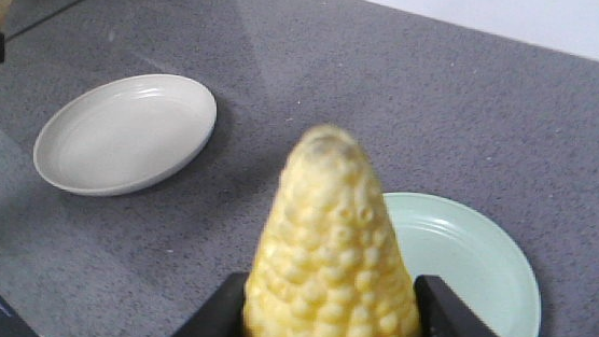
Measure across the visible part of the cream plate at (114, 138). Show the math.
Real size ≈ 20.1 cm
Edge pixels: (35, 165), (216, 105)
Apparent size = √((216 − 35)² + (165 − 105)²) = 191 px
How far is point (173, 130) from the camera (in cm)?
61.5
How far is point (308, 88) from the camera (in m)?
0.652
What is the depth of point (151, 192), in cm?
55.6
